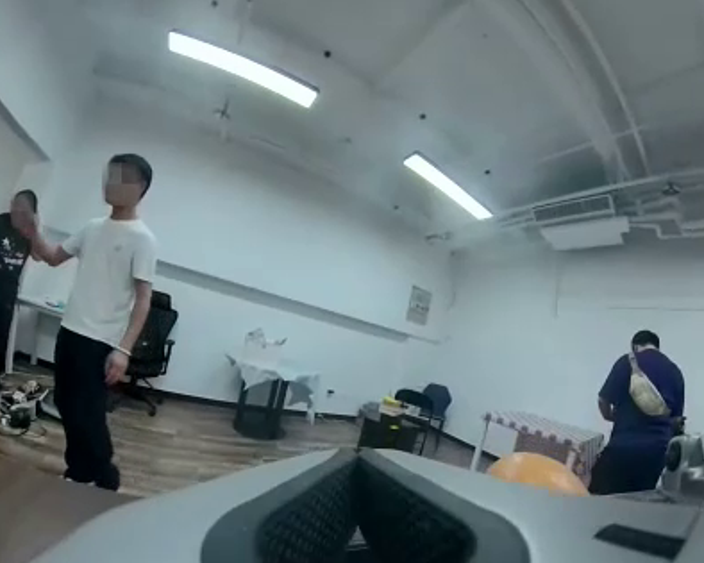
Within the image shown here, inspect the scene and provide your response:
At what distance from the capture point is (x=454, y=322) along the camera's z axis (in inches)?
185.21

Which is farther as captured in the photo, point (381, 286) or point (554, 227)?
point (381, 286)

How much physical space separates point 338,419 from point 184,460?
2.515 metres

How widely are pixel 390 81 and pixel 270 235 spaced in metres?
2.305

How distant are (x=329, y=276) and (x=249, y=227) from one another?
1.293 m

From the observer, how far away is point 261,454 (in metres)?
2.118

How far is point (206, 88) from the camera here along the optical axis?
275.6 centimetres

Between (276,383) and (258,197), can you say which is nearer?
(276,383)

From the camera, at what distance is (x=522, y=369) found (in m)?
3.366

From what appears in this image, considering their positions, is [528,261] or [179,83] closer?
[179,83]

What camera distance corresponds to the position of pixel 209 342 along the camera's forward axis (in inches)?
121.45

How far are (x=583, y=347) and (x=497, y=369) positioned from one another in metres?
1.297

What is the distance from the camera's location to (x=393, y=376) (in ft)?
14.167

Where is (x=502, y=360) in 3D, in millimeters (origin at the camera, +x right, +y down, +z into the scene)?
(2304, 1161, 3679)

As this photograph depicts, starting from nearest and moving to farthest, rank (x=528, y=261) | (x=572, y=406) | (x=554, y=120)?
(x=554, y=120)
(x=572, y=406)
(x=528, y=261)

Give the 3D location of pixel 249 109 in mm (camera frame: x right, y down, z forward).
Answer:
(-1291, -2206, 3084)

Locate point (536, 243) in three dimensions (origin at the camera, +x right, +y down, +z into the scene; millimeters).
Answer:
(2919, -651, 3818)

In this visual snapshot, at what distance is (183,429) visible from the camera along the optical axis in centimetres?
210.1

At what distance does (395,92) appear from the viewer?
2.564m

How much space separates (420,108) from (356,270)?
235.0cm

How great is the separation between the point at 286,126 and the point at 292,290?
2.194 m

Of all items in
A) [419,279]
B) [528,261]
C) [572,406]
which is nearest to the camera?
[572,406]

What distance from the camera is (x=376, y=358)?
13.767 feet
